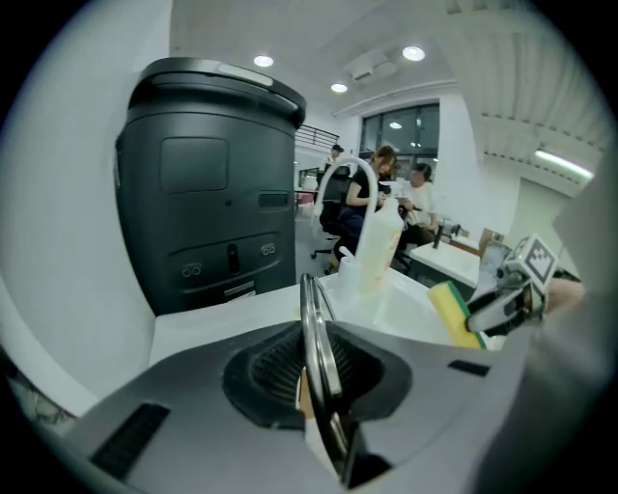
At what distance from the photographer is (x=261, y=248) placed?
443mm

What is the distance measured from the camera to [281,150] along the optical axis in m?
0.390

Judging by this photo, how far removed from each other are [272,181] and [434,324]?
632 millimetres

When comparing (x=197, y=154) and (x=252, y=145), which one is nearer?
(x=197, y=154)

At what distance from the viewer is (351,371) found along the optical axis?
0.230 feet

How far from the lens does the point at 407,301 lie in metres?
0.385

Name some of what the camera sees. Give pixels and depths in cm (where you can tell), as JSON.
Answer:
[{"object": "black bin", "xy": [213, 183], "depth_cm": 29.3}, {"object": "glass pot lid", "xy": [312, 324]}]

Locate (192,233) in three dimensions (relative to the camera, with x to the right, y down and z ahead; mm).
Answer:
(-282, -27, 294)

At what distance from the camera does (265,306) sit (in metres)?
0.308

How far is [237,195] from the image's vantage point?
34.1 cm

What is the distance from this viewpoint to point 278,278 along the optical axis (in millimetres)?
531

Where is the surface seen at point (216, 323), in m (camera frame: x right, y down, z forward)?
(-0.192, 0.163, 0.249)

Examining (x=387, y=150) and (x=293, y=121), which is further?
(x=387, y=150)

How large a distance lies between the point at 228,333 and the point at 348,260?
306 millimetres

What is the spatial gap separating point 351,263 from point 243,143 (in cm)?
40.3

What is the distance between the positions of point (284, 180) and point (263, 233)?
17.8cm

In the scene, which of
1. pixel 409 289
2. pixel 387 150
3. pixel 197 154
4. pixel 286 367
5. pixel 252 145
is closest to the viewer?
pixel 286 367

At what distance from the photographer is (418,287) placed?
42.5 cm
